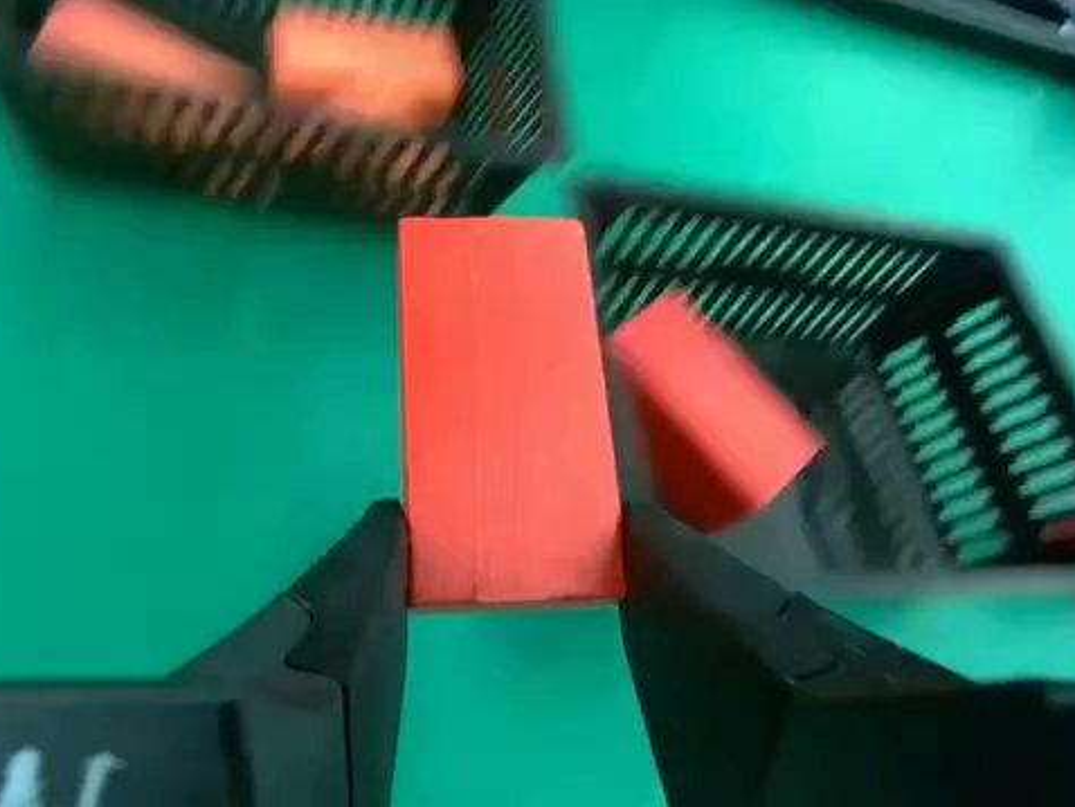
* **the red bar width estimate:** 2.9 centimetres.
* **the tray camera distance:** 24.1 centimetres.
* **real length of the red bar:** 5.7 centimetres.
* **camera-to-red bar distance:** 10.2 centimetres.
